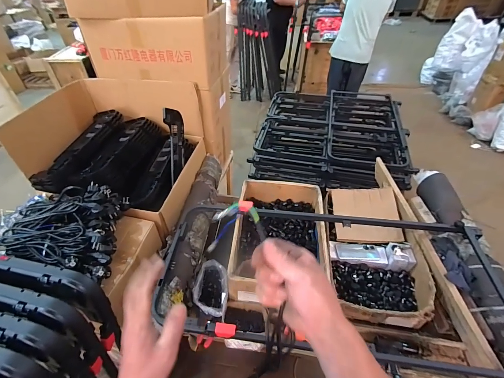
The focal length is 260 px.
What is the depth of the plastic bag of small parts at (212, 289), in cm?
98.3
